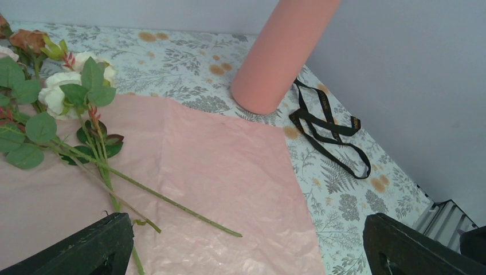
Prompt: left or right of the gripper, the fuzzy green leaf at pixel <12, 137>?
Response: Left.

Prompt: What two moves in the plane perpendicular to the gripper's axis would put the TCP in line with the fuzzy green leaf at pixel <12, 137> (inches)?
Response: Left 11.6 in, down 2.4 in.

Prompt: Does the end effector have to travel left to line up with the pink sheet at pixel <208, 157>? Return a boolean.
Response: True

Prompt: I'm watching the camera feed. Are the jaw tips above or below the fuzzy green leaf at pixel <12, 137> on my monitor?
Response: Below.

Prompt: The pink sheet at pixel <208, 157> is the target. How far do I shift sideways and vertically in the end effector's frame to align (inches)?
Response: Left 2.7 in, down 5.9 in.

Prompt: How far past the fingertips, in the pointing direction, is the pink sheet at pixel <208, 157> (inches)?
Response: 12.3 in.

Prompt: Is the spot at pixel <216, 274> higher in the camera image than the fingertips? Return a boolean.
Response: False.

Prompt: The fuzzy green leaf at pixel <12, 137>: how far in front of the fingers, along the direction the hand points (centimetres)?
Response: 20.3 cm.

